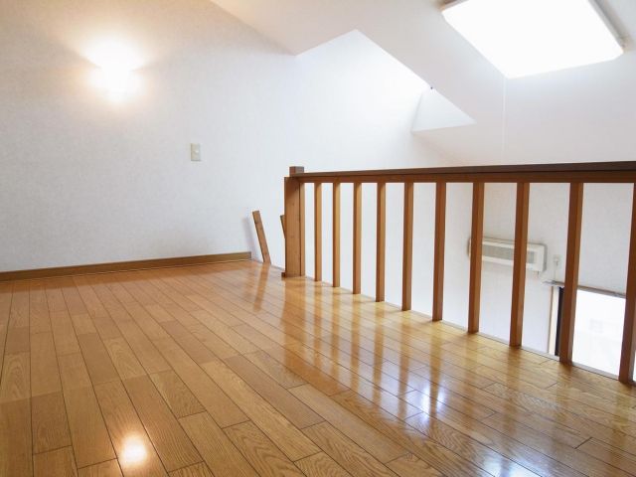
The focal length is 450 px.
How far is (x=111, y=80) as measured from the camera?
330 centimetres

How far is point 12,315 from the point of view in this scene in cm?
231

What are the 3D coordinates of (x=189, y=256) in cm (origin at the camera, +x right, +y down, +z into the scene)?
(-106, 15, 375)

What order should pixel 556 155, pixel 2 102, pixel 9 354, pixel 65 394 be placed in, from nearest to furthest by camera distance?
pixel 65 394 < pixel 9 354 < pixel 2 102 < pixel 556 155

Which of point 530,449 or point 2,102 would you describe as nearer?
point 530,449

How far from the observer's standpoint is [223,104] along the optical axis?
12.4 feet

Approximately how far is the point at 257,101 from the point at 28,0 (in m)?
1.72

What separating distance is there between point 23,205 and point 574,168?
3.25m

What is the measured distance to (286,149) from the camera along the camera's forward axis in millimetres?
4156

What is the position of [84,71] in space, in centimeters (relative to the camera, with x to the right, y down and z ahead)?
(-164, -118, 320)

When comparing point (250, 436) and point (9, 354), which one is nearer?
point (250, 436)

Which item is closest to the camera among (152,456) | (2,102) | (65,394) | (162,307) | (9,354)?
(152,456)

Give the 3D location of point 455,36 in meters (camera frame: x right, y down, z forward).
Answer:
(0.98, -1.44, 3.24)

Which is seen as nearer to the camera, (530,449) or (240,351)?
(530,449)

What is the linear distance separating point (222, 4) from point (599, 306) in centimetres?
484

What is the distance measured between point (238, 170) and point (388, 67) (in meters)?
1.98

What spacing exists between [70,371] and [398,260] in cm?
391

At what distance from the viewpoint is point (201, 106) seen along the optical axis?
3682 millimetres

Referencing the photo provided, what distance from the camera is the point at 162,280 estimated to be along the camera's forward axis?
10.4 feet

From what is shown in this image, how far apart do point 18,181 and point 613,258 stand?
529 centimetres

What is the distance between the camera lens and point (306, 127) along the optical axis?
4.25 m

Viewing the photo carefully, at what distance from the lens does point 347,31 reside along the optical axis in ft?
11.5

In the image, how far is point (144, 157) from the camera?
137 inches
